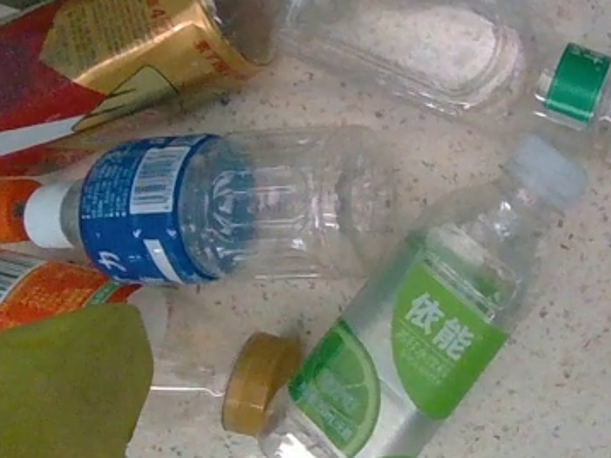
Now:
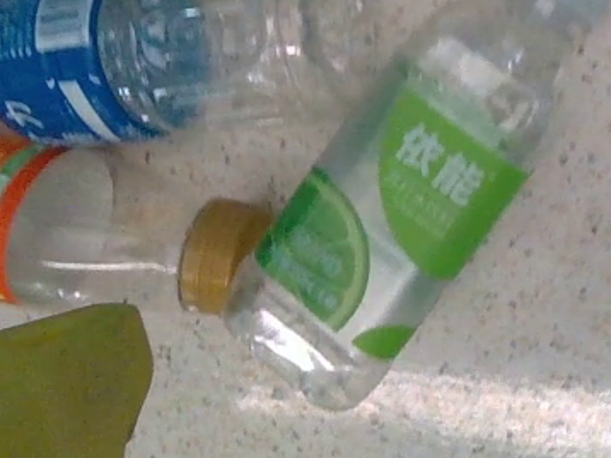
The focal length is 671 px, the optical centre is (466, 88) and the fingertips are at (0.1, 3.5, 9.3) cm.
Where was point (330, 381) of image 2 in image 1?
out of view
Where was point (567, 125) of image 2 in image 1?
[547, 285]
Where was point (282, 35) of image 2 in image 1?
[322, 210]
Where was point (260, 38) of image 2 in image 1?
[304, 213]
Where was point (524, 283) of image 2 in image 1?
[507, 418]
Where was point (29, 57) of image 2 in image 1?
[123, 218]
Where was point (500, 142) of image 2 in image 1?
[487, 310]
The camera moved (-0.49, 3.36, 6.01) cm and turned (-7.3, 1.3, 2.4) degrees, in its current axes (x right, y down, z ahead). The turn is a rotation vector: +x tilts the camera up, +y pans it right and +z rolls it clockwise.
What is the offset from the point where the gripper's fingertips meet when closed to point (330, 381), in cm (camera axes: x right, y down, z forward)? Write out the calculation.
Same point in image 1: out of view, so can't triangulate
Depth ≈ 19.8 cm
Right of the camera = (x − centre x) × depth ÷ focal length = (330 − 466) × 19.8 ÷ 671 = -4.0 cm
Down from the camera = (y − centre y) × depth ÷ focal length = (381 − 88) × 19.8 ÷ 671 = 8.6 cm
From the fingertips = (right, down, depth) − fingertips = (-4.0, 8.6, 19.8) − (0.1, 3.5, 9.3) = (-4.1, 5.1, 10.5) cm
Would the fingertips close on that exact spot? no
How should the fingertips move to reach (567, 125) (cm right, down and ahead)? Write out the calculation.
Same point in image 1: (547, 285)
Lens distortion: small
With the camera's turn undone = (547, 285) rotated by (7.3, -1.3, -2.4) degrees = (536, 192)
Shift in y = 192 − 125 = 67 px
Pixels from centre = 192 − 88 = 104 px
Depth = (focal length × move down − pixels from centre × move ahead) ÷ shift = (671 × 3.36 − 104 × 6.01) ÷ 67 = (2254.56 − 625.04) ÷ 67 = 1629.52 ÷ 67 = 24.3 cm
Right of the camera = (x − centre x) × depth ÷ focal length = (567 − 466) × 24.3 ÷ 671 = 3.7 cm
Down from the camera = (y − centre y) × depth ÷ focal length = (125 − 88) × 24.3 ÷ 671 = 1.3 cm
From the fingertips = (right, down, depth) − fingertips = (3.7, 1.3, 24.3) − (0.1, 3.5, 9.3) = (3.6, -2.2, 15.0) cm
Would the fingertips close on that exact spot? no
